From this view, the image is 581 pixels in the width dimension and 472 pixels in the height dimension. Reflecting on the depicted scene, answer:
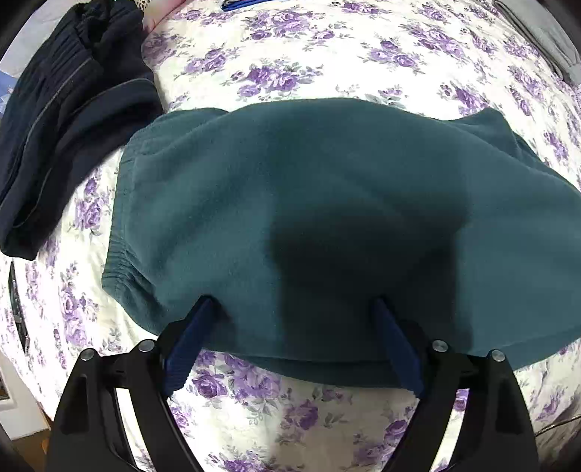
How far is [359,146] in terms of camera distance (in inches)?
3.68

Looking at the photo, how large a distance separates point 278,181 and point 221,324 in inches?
2.88

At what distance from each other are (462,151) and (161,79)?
0.250 m

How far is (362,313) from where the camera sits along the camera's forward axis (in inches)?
3.88

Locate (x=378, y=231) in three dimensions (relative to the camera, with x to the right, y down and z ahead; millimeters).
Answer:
(37, -2, 93)

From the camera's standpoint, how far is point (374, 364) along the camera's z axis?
0.097 metres

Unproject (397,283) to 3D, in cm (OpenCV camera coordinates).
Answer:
(5.0, 2.2, 9.8)

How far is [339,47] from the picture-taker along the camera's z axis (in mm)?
139

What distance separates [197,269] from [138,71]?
197 millimetres

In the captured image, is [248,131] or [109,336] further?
[109,336]

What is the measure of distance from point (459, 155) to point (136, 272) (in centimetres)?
18.7

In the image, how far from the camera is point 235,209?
10.0 centimetres

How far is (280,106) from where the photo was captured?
0.094 m

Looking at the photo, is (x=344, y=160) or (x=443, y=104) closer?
(x=344, y=160)

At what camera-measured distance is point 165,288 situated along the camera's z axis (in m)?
0.107

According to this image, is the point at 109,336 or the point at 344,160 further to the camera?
the point at 109,336

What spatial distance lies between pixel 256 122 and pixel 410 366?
0.377ft

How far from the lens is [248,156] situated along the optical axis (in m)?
0.095

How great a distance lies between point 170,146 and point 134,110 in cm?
9.0

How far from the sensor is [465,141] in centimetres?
8.8

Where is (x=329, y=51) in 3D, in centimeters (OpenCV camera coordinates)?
(3.1, -14.9, 14.0)
